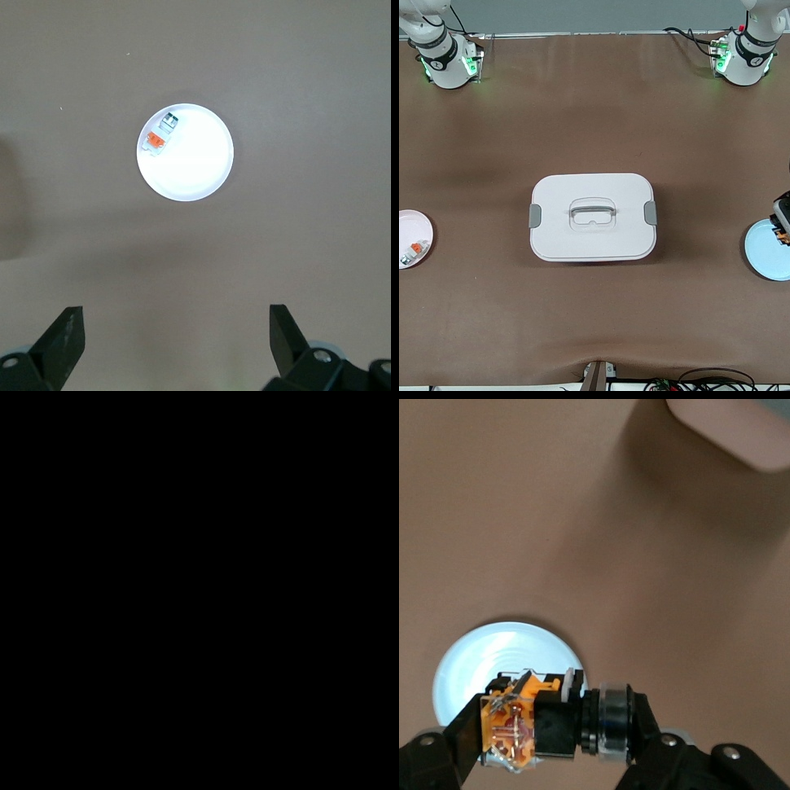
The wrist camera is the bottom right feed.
Let me know the depth of the orange switch @ (511, 724). A rough figure will do. Reply in plain English.
Approximately 13 cm.
How far is the spot at pixel (618, 741) from me, looking through this camera? A rough figure will do. Reply in plain English.
It's 13 cm away.
What depth does the camera see the spot at pixel (610, 719) at? A rough figure will do. Reply in plain English.
Roughly 13 cm.
From the camera, how far is the spot at pixel (588, 620)? A rough figure will do. Reply in plain English.
Maybe 41 cm.
Of the two, the spot at pixel (760, 749) and the spot at pixel (446, 545), which is closest to the camera? Reply in plain English.
The spot at pixel (446, 545) is nearer the lens.
How far apart, point to point, are the spot at pixel (446, 545) and the orange switch @ (511, 724)? A rough figure will do. Reply in plain English.
Around 31 cm, point to point.
